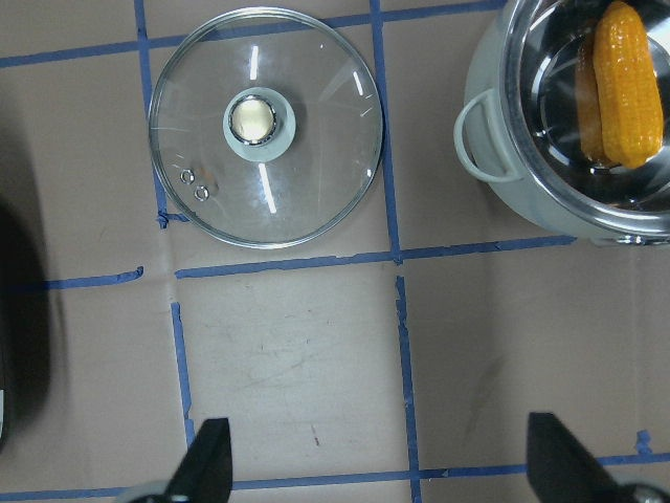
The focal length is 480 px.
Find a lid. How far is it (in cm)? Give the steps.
Position in the image: (313, 178)
Edge pixels: (149, 128), (383, 128)
Span in pixels = 383 - 149 = 234 px
True span ≈ 24.1 cm
Depth = focal length × true span / span in pixels = 480 × 24.1 / 234 = 49.4 cm
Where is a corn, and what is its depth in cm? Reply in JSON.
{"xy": [627, 84], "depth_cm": 39.3}
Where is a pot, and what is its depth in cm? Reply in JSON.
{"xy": [493, 158], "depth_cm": 38.4}
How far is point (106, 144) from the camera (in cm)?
50.7
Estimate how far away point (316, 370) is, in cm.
51.8
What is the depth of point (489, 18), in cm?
47.6
